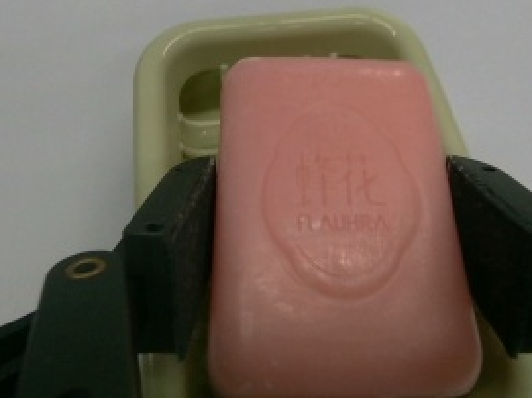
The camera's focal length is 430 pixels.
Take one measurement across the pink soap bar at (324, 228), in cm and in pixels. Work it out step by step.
Physical size ≈ 4.5 cm
Edges: (216, 228), (454, 228)
Size in the image = 454 - 216 = 238 px
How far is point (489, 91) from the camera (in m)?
0.159
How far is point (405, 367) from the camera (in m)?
0.070
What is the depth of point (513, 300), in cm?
7.1
